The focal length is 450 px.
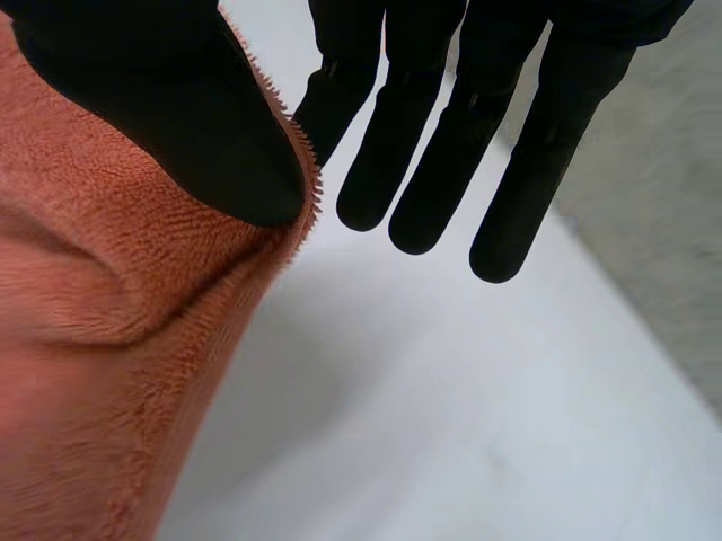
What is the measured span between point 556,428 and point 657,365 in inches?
10.69

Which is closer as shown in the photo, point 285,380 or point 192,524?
point 192,524

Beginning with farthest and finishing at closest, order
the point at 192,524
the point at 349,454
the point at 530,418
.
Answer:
the point at 530,418
the point at 349,454
the point at 192,524

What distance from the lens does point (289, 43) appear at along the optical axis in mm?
468

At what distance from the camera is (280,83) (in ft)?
1.393

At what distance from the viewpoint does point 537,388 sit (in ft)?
1.255

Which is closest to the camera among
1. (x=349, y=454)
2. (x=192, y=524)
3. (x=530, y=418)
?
(x=192, y=524)

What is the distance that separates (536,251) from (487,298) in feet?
0.480

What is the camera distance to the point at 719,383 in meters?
0.544

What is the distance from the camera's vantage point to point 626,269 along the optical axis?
579mm

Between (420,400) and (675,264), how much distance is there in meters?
0.431

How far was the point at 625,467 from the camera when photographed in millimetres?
392

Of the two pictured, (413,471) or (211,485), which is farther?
(413,471)

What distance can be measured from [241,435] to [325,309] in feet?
0.336

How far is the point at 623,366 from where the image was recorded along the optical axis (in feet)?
1.617

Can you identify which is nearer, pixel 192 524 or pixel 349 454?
pixel 192 524

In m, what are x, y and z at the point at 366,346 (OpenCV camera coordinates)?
(0.006, 0.055, 0.305)

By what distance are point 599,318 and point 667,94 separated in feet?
0.876

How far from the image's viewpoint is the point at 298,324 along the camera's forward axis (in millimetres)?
284

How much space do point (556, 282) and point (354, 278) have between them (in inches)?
11.56

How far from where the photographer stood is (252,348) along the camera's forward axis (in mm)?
256

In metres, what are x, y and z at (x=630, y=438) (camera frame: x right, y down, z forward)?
(0.261, 0.165, 0.420)

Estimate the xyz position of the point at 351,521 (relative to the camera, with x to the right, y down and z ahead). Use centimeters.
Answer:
(-0.3, 13.4, 23.3)
